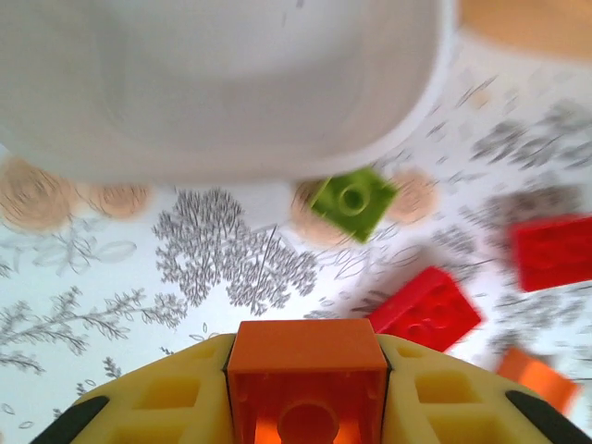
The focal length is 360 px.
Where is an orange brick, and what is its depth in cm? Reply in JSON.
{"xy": [307, 379], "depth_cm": 7.3}
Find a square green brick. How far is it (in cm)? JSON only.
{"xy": [352, 201], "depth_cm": 16.8}
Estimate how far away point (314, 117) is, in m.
0.182
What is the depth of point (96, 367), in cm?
18.5
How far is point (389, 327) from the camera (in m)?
0.173
